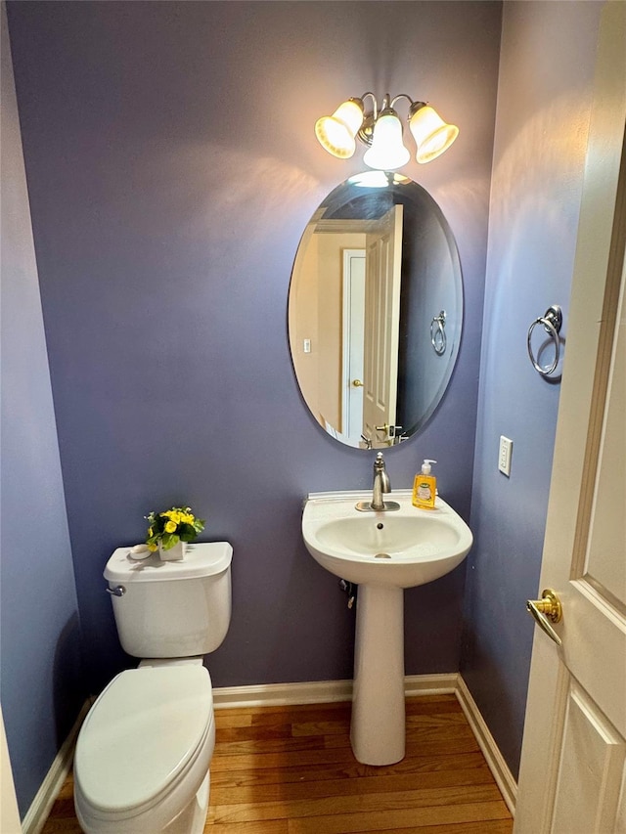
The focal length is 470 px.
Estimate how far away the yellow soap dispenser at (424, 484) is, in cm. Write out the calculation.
Edge pixels: (427, 459), (423, 509)
True size ~ 16.9 cm
Size in the image = sqrt((427 - 423)**2 + (509 - 459)**2) = 50 px
Distance from the camera = focal length * true size / size in the image = 470 * 16.9 / 50 = 158.9 cm
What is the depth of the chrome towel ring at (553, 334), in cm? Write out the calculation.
Edge pixels: (551, 305), (548, 379)
True size ~ 17.9 cm
Size in the image = sqrt((551 - 548)**2 + (379 - 305)**2) = 74 px
Distance from the camera = focal length * true size / size in the image = 470 * 17.9 / 74 = 113.7 cm
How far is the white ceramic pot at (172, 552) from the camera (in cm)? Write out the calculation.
Edge pixels: (158, 551), (186, 551)
True size ~ 8.8 cm
Size in the image = 186 - 158 = 28 px
Distance from the camera = focal length * true size / size in the image = 470 * 8.8 / 28 = 147.7 cm
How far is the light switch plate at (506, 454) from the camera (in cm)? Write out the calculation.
Edge pixels: (506, 437), (503, 475)
True size ~ 11.5 cm
Size in the image = sqrt((506 - 503)**2 + (475 - 437)**2) = 38 px
Distance from the camera = focal length * true size / size in the image = 470 * 11.5 / 38 = 142.2 cm
